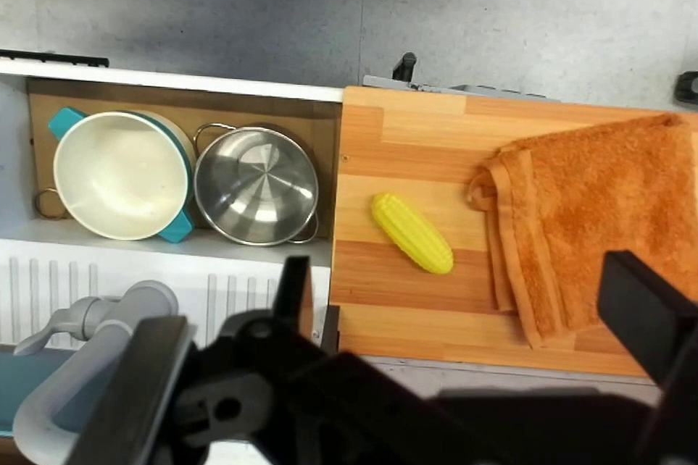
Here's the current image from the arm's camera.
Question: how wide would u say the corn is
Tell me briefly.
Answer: Maybe 3.5 centimeters.

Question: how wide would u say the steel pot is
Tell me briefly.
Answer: Maybe 11.9 centimeters.

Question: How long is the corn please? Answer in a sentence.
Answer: I'd put the corn at 9.4 centimeters.

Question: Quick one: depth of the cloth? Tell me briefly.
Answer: Depth: 45.8 centimeters.

